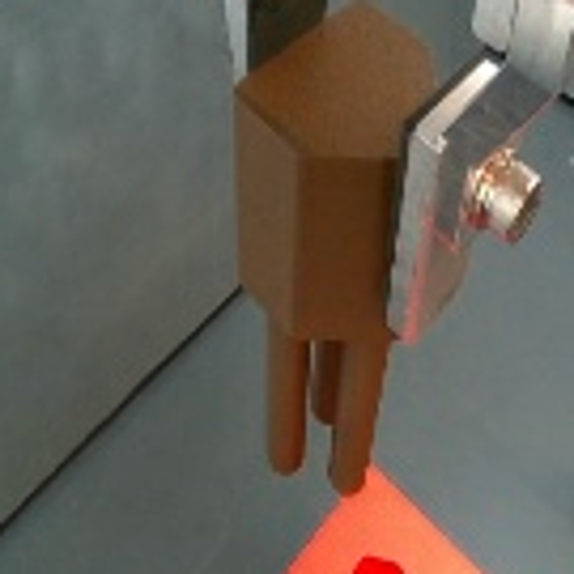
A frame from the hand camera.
Tell me the distance between the camera and point (176, 312). [mm] Answer: 463 mm
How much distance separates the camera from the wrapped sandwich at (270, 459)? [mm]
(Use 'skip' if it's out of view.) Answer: skip
Please report the distance between the lens and the prongs at (287, 406). [mm]
(Use 'skip' if it's out of view.) Answer: 187 mm
Point (57, 376) — depth? [mm] Answer: 418 mm
